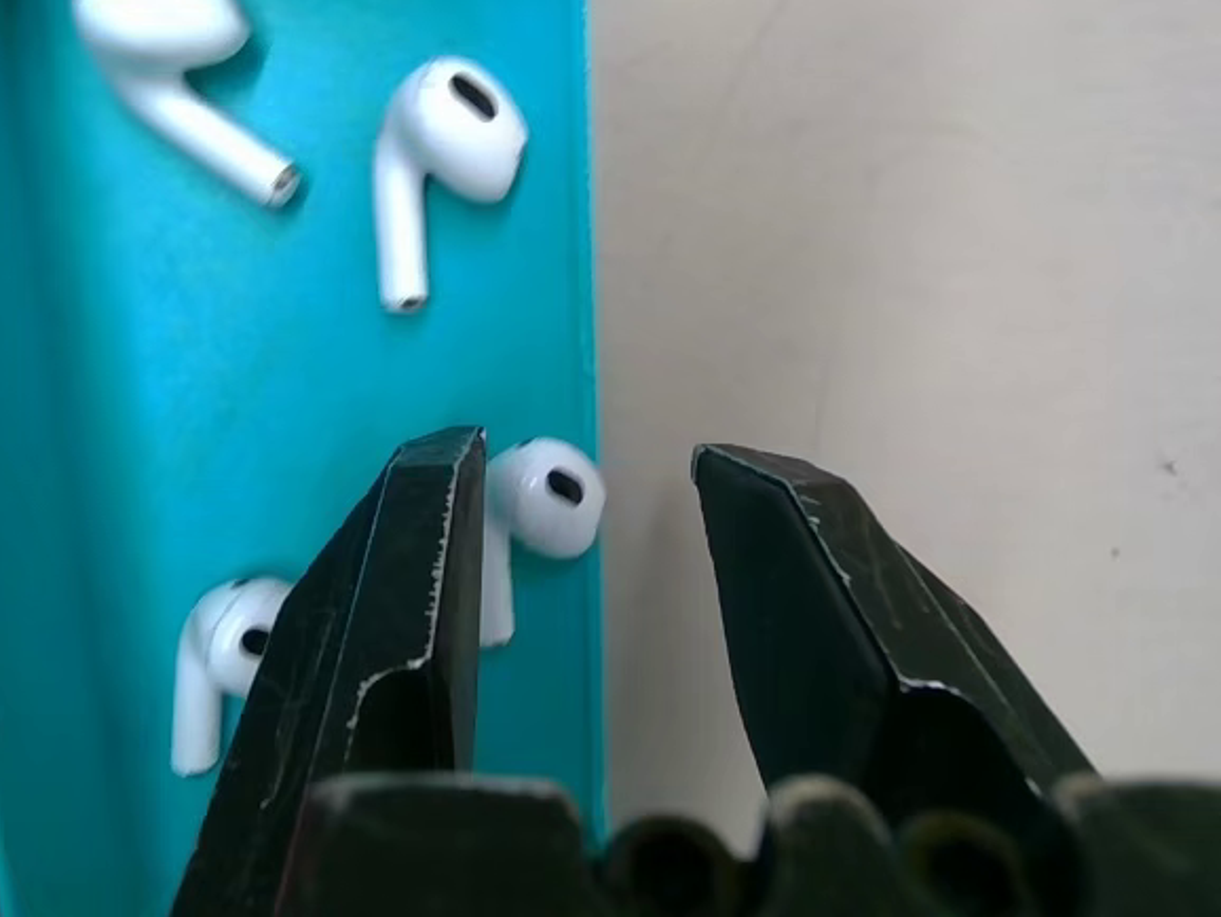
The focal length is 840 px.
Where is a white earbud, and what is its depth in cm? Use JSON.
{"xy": [229, 630], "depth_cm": 11.3}
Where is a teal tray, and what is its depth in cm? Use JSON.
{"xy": [157, 377], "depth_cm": 11.5}
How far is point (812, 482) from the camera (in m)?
0.08
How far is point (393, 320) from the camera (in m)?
0.12
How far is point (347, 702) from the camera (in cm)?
6.0
